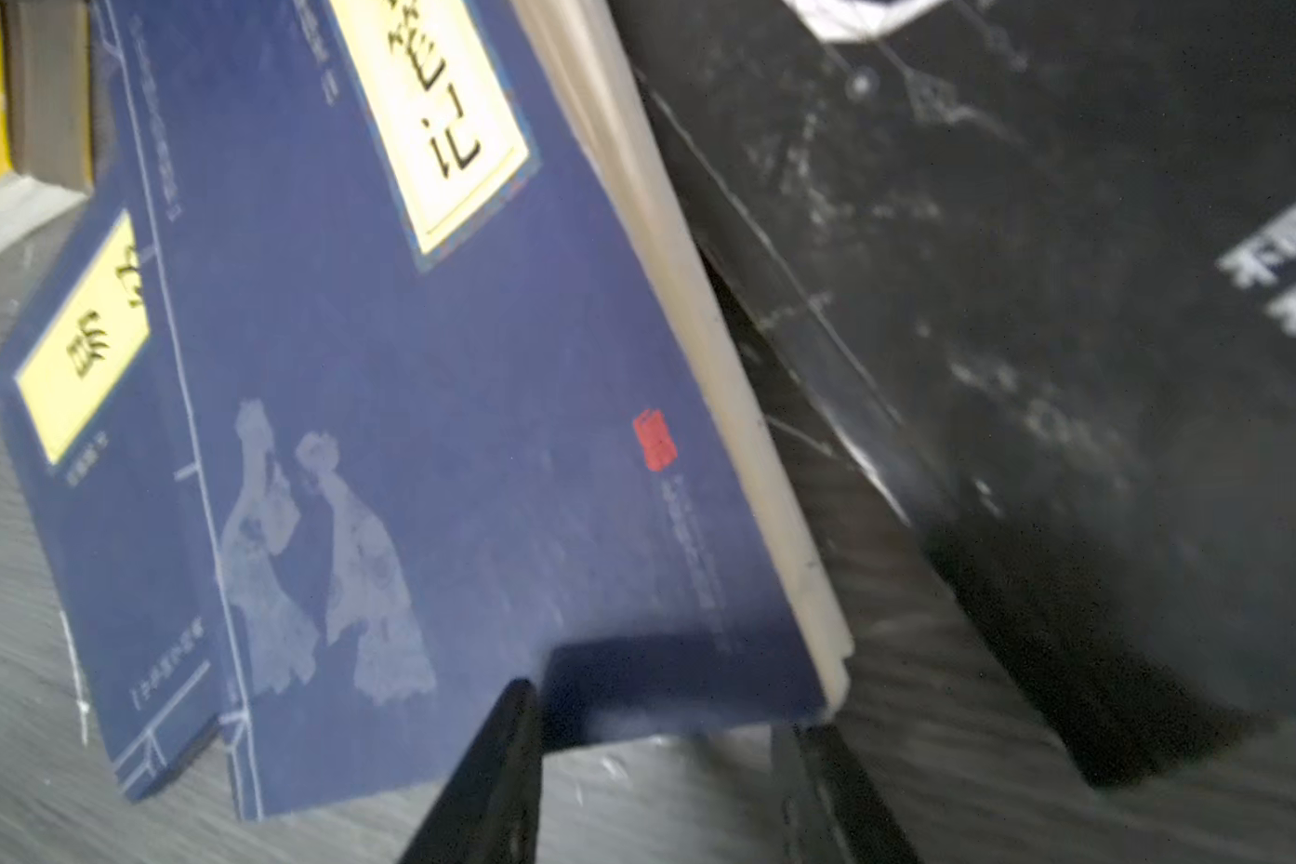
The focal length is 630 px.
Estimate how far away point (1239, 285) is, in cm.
6.5
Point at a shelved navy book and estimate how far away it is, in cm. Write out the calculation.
Pixel: (85, 412)
Endpoints: (56, 261), (162, 782)
Size in the image = √((162 − 56)² + (782 − 261)²) = 532 px
Actual size ≈ 14.0 cm
Distance = focal length × actual size / size in the image = 630 × 14.0 / 532 = 16.6 cm
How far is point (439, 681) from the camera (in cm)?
10.3
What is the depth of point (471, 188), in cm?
9.7
